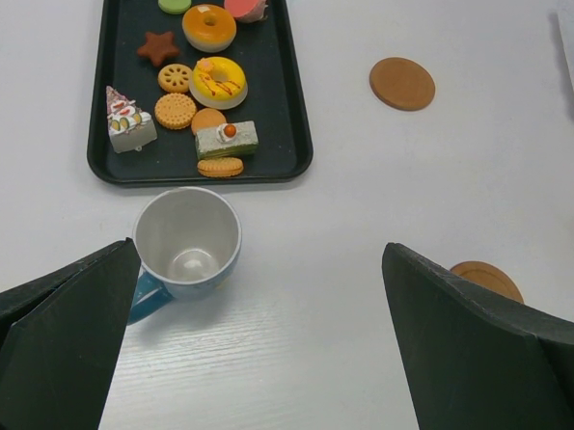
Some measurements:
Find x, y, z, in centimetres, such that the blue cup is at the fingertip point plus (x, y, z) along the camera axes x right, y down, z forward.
[-7.2, 0.3, 22.2]
